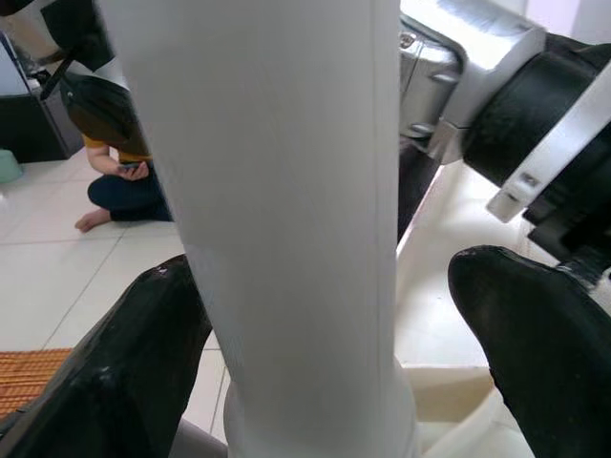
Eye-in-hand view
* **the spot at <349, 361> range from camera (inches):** 3
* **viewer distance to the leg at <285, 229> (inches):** 2
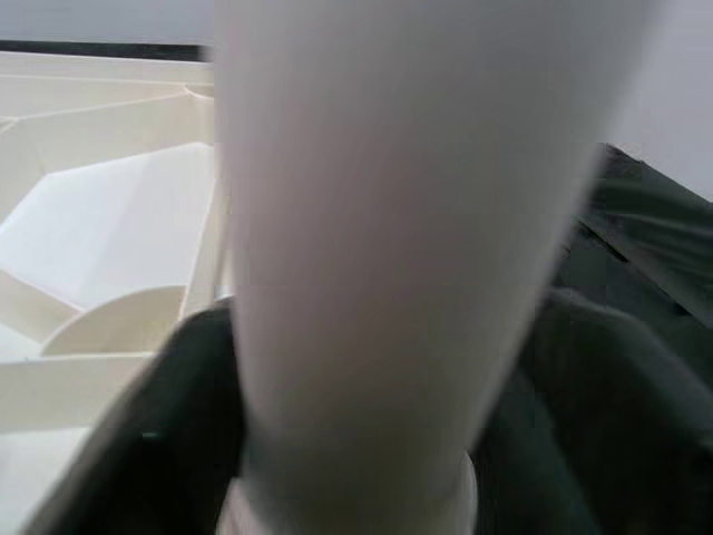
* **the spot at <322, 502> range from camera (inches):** 3
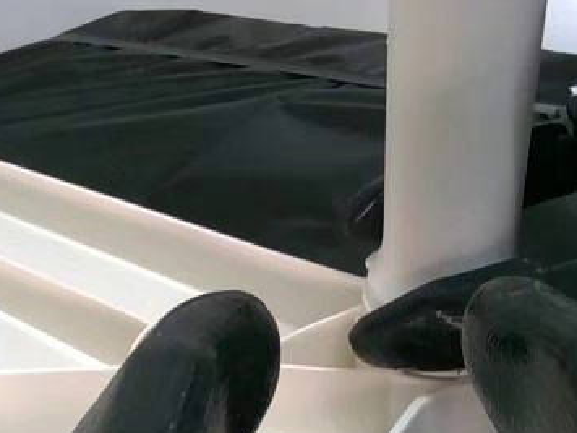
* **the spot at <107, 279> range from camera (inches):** 9
